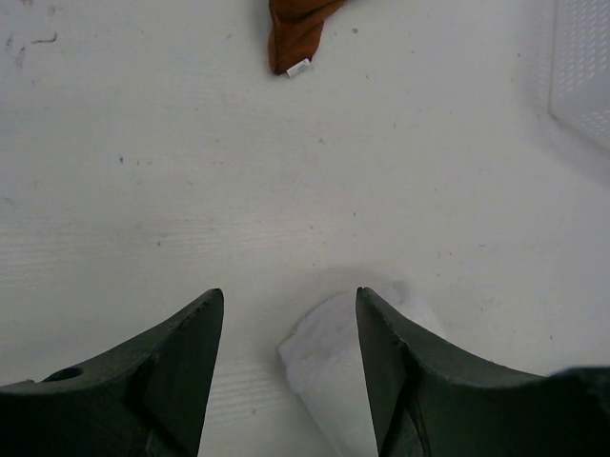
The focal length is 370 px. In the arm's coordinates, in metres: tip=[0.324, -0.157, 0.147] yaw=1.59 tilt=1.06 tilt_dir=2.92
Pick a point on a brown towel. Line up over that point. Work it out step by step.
Brown towel: at (297, 18)
Spot straight below the gripper: (224, 293)
Gap right in the picture ≈ 0.049 m
Gap up in the picture ≈ 0.230 m
Picture right, in the arm's axes = (cos(yaw), sin(yaw)) = (cos(1.59), sin(1.59)) = (-0.019, 1.000)
Picture up, in the arm's axes = (-sin(yaw), cos(yaw)) = (-1.000, -0.019)
Move = gap right · picture right + gap up · picture up = 0.049 · (-0.019, 1.000) + 0.230 · (-1.000, -0.019) = (-0.231, 0.045) m
New position = tip + move = (0.324, -0.157) + (-0.231, 0.045) = (0.093, -0.112) m
Length of the move = √((-0.231)² + 0.045²) = 0.235 m
Lined up before moving (within 0.02 m)? 0.235 ≥ 0.02, so no
